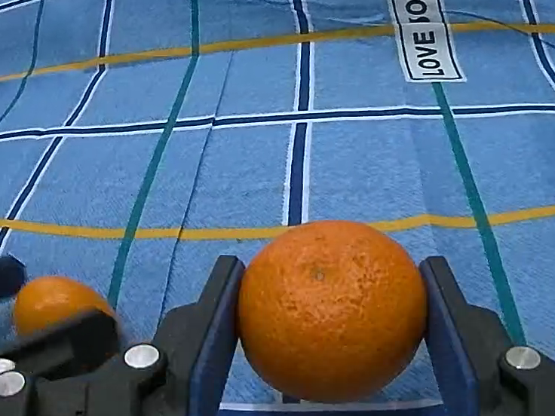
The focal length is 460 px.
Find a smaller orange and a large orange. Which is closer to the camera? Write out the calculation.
Smaller orange: pixel (48, 301), depth: about 13.3 cm
Large orange: pixel (332, 301), depth: about 9.3 cm
Depths: 9.3 < 13.3
Closer: large orange
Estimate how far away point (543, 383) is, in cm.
6.7
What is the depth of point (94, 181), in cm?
21.9
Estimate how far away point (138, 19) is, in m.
0.316
